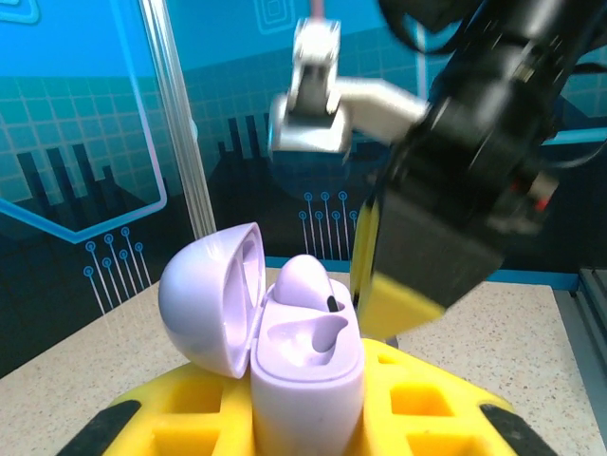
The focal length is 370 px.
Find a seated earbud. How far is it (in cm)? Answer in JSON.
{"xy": [302, 285], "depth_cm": 8.2}
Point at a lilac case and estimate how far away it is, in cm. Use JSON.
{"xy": [302, 347], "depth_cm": 6.9}
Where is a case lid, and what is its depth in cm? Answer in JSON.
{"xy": [211, 290], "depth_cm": 6.0}
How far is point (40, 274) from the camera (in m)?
0.566
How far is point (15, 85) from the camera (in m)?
0.536
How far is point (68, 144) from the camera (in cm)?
60.4
